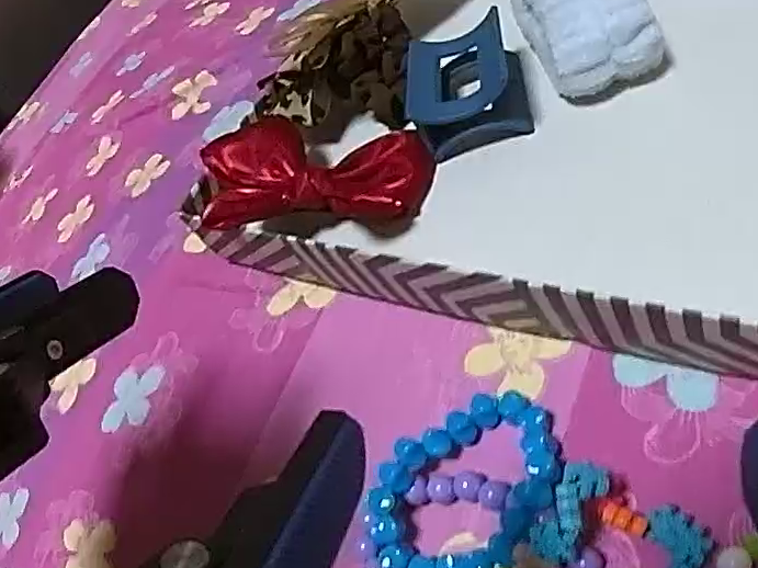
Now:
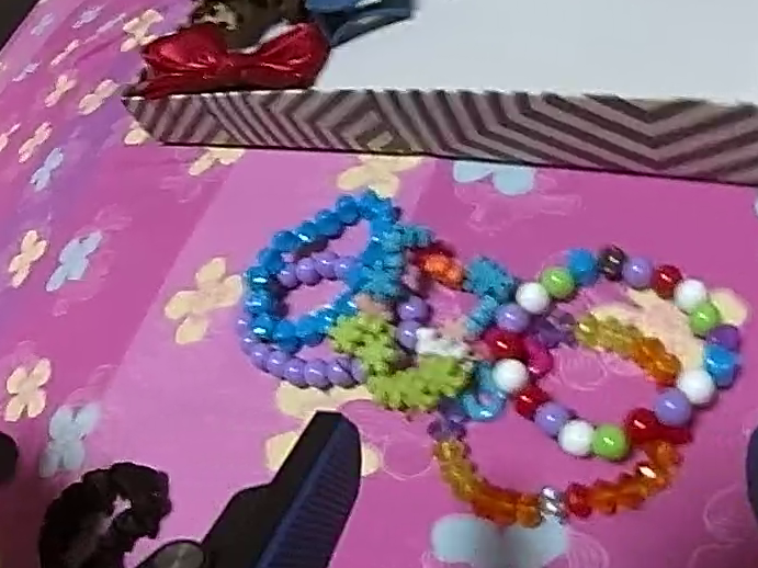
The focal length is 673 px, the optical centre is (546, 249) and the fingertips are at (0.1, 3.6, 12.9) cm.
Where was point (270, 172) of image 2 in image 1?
[373, 333]
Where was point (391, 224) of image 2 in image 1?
[544, 437]
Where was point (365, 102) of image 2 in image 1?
[513, 291]
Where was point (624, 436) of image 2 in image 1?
out of view
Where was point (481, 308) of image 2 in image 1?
out of view
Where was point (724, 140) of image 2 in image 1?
out of view
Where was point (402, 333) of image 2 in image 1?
out of view
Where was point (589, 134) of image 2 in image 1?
out of view
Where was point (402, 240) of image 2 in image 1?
[577, 491]
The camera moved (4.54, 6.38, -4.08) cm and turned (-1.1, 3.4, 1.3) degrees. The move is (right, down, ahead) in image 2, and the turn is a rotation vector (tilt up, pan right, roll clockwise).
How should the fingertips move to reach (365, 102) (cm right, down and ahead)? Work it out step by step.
Match in image 1: (513, 291)
Lens distortion: small
Corrected for the turn = (513, 291) rotated by (1.1, -3.4, -1.3) degrees = (474, 279)
Shift in y = 279 - 102 = 177 px
Pixels from centre = 279 - 249 = 30 px
Depth = (focal length * move down - pixels from centre * move ahead) / shift = (673 * 6.38 - 30 * (-4.08)) / 177 = (4293.74 - (-122.4)) / 177 = 4416.14 / 177 = 24.9 cm
Right of the camera ≈ -7.0 cm
Down from the camera ≈ -5.7 cm
From the fingertips = (right, down, depth) - fingertips = (-7.0, -5.7, 24.9) - (0.1, 3.6, 12.9) = (-7.1, -9.3, 12.0) cm
Between the fingers? no
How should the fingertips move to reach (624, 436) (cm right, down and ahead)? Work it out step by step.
Match in image 1: out of view, so can't triangulate
Depth by eye ≈ 16.7 cm
Right of the camera ≈ 2.0 cm
Down from the camera ≈ 4.8 cm
From the fingertips = (right, down, depth) - fingertips = (2.0, 4.8, 16.7) - (0.1, 3.6, 12.9) = (1.9, 1.2, 3.8) cm
Between the fingers? no
